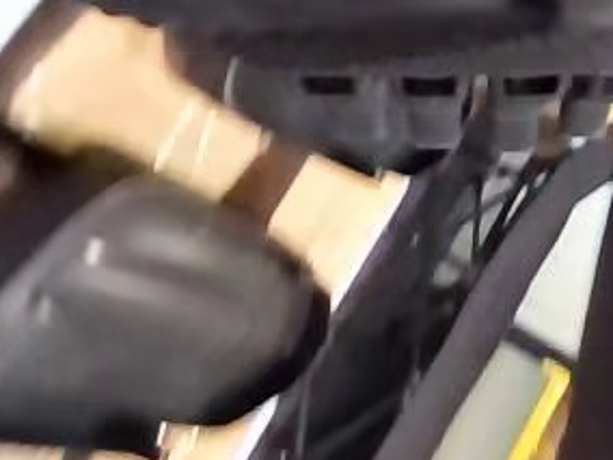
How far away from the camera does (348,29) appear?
6.2cm

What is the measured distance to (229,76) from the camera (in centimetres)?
8.3

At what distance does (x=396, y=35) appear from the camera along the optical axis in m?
0.06

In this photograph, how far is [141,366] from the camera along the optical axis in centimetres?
39.9

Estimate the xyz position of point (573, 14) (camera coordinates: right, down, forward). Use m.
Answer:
(0.022, -0.018, 0.051)

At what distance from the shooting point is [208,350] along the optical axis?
0.44 m

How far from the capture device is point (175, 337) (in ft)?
1.34

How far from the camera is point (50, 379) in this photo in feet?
1.16

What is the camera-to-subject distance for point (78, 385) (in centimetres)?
37.0

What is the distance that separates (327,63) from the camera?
7.0cm
